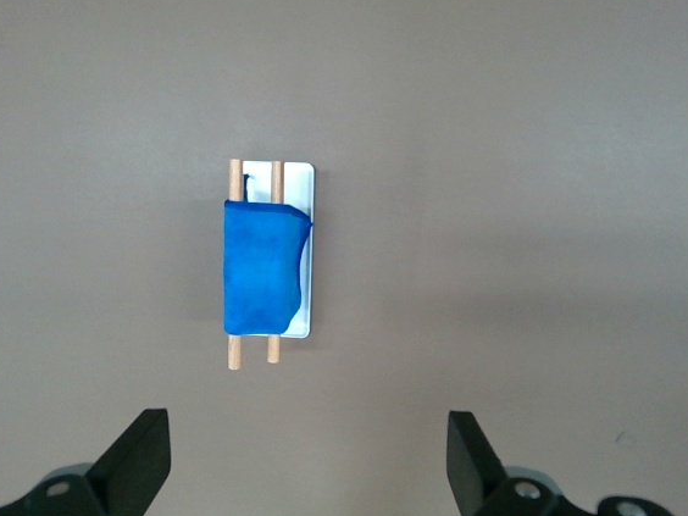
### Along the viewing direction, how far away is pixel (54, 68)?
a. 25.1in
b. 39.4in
a.

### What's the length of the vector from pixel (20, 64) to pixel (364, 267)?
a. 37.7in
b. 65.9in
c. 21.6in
c.

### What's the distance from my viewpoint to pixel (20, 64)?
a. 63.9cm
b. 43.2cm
a.

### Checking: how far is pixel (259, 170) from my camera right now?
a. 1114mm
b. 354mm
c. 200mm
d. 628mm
d.

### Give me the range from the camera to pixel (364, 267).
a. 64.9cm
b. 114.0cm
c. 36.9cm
a.

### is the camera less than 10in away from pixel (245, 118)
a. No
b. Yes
a.

